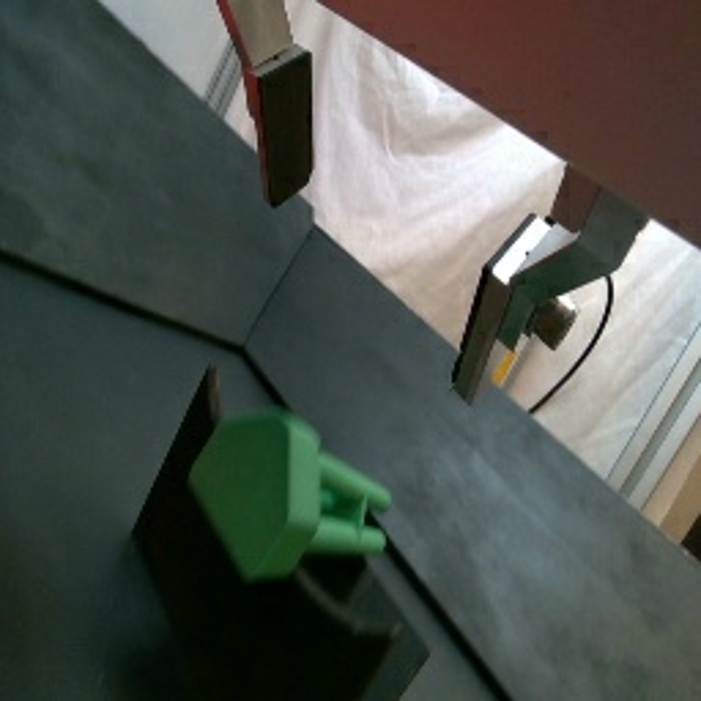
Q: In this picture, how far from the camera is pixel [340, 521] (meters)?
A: 0.210 meters.
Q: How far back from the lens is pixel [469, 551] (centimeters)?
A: 37.2 centimeters.
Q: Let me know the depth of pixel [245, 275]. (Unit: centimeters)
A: 51.6 centimeters.
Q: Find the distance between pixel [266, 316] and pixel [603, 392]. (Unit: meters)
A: 0.415 meters.
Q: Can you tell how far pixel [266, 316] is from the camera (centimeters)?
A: 53.3 centimeters.
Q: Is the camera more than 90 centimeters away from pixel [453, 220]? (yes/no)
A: No.
